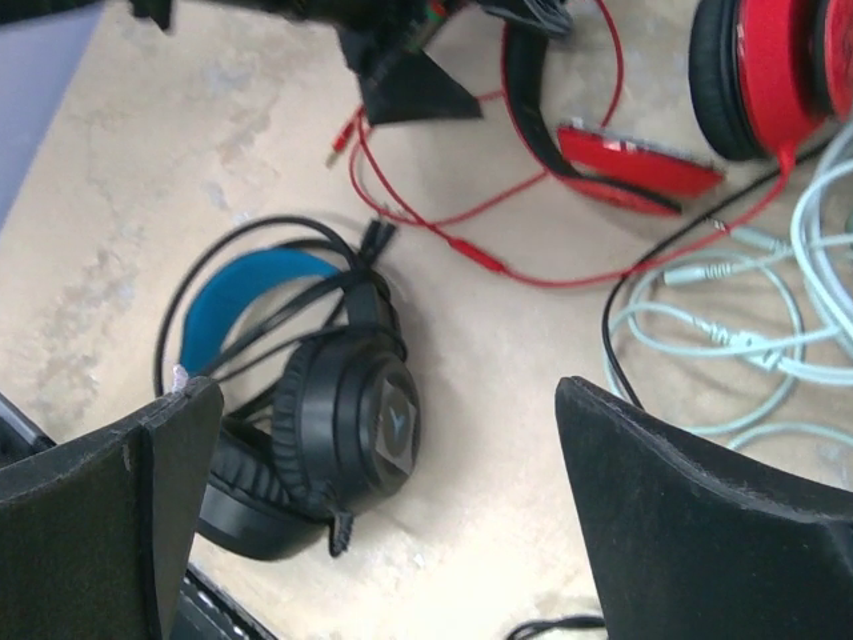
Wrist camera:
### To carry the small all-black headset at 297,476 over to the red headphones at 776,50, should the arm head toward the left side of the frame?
no

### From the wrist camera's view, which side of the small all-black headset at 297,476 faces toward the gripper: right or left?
right

